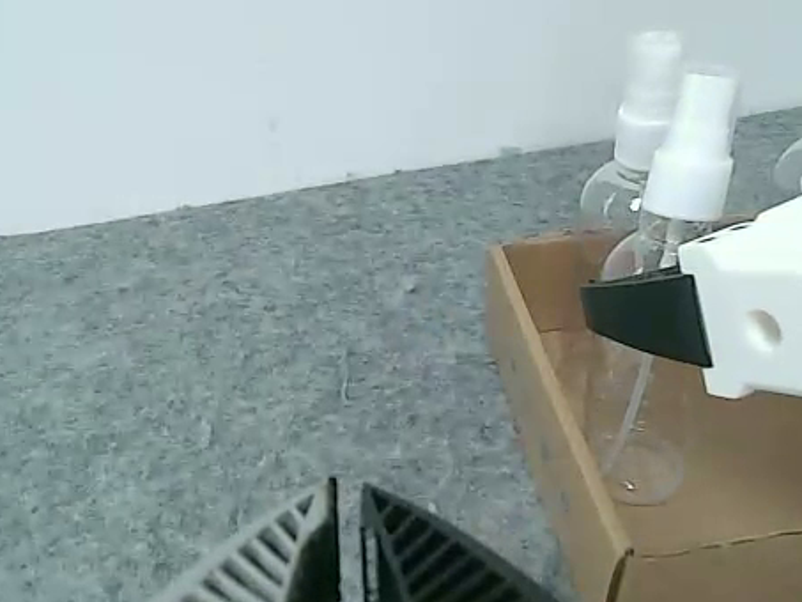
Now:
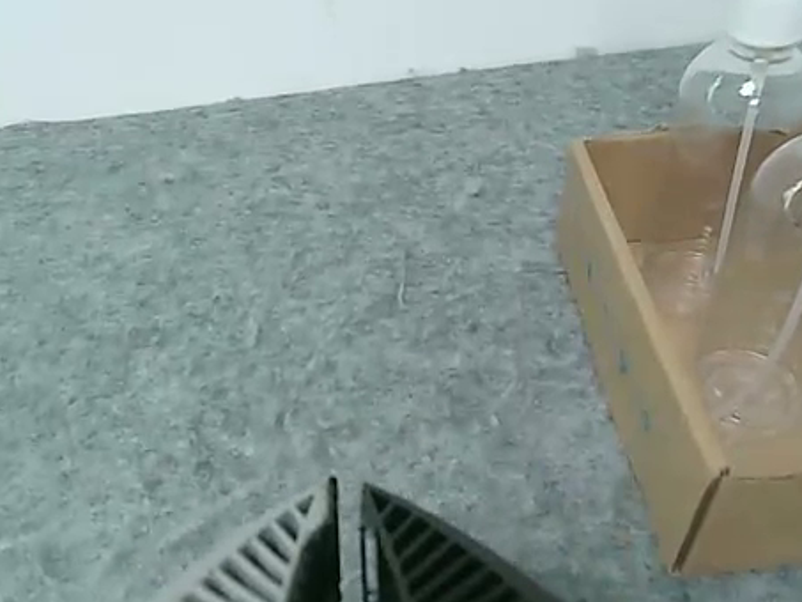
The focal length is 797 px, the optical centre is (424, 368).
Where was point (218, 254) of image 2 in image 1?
[171, 358]
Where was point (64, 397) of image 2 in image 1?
[26, 507]
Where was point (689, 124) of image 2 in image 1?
[590, 234]
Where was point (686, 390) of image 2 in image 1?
[594, 477]
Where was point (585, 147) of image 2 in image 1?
[502, 251]
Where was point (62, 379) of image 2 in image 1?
[24, 489]
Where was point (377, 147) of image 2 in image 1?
[320, 249]
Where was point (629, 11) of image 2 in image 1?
[546, 114]
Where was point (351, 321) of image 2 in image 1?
[298, 418]
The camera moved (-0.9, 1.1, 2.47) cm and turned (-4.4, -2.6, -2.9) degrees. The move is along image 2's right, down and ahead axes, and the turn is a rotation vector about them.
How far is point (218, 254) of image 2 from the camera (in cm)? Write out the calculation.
Same point in image 1: (171, 358)
Lens distortion: small
With the camera's turn undone = (171, 358) rotated by (4.4, 2.6, 2.9) degrees = (212, 285)
Shift in y = 285 - 254 = 31 px
Pixels from centre = 285 - 368 = -83 px
Depth = (focal length * move down - pixels from centre * move ahead) / shift = (797 * 1.1 - (-83) * 2.47) / 31 = (876.7 - (-205.01)) / 31 = 1081.71 / 31 = 34.9 cm
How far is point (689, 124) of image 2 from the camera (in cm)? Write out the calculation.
Same point in image 1: (590, 234)
Lens distortion: small
With the camera's turn undone = (590, 234) rotated by (4.4, 2.6, 2.9) degrees = (639, 178)
Shift in y = 178 - 124 = 54 px
Pixels from centre = 178 - 368 = -190 px
Depth = (focal length * move down - pixels from centre * move ahead) / shift = (797 * 1.1 - (-190) * 2.47) / 54 = (876.7 - (-469.3)) / 54 = 1346 / 54 = 24.9 cm
